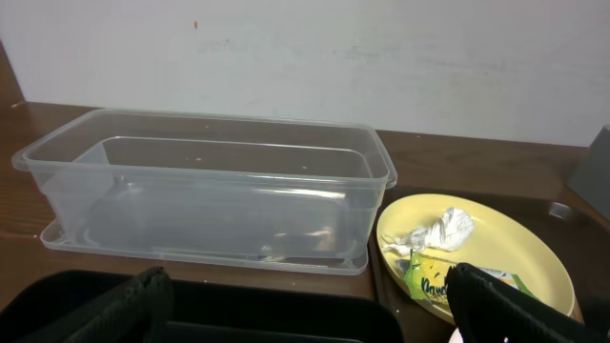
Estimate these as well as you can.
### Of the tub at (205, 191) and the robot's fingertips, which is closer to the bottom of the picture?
the robot's fingertips

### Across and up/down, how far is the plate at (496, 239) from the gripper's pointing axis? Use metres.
0.217 right; 0.153 down

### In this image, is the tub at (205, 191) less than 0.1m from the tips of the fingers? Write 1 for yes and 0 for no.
0

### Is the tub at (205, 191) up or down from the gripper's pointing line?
down

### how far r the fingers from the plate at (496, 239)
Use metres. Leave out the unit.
0.340

